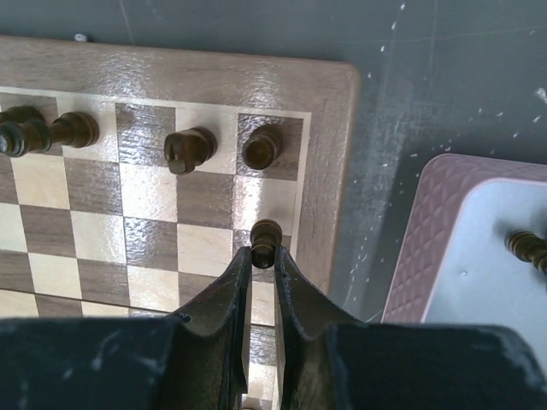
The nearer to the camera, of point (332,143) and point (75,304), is point (332,143).
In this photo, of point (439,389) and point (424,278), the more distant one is point (424,278).
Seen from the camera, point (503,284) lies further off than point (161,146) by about 3 centimeters.
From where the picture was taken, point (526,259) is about 18 centimeters away.
